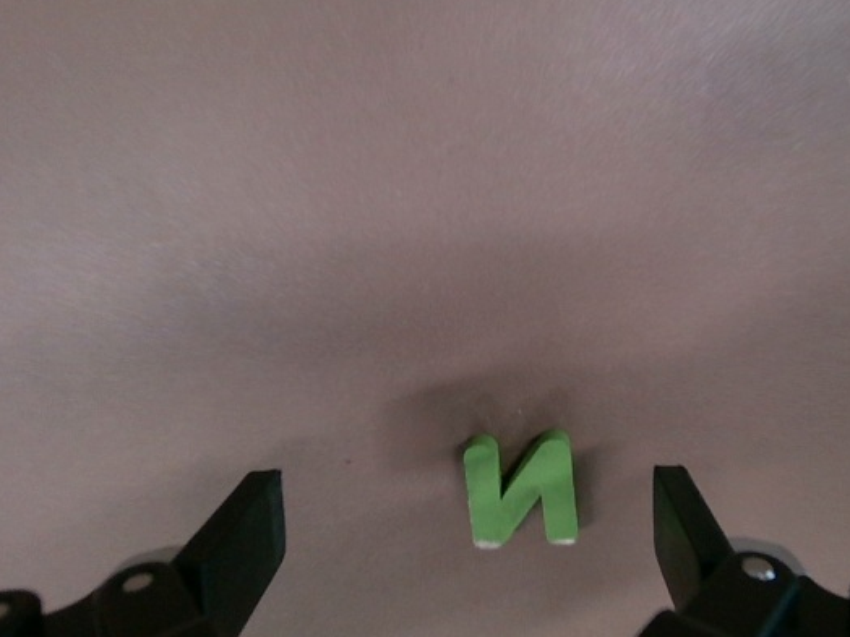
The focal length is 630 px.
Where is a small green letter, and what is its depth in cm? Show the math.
Pixel: (544, 475)
Edges: (467, 493), (572, 486)
Size in pixels = sqrt((572 - 467)^2 + (493 - 486)^2) = 105 px
Physical size: about 2.9 cm
Depth = focal length * physical size / size in pixels = 630 * 2.9 / 105 = 17.4 cm
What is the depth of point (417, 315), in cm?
17.4
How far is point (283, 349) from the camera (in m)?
0.178
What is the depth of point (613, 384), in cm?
17.4
